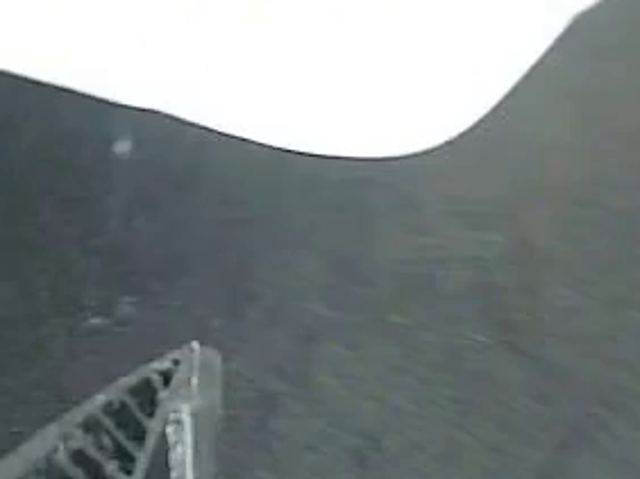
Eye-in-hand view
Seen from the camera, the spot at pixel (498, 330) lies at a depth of 7.8 in.
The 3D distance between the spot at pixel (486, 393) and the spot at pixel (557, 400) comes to 0.5 in.
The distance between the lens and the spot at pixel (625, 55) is 7.2 in.
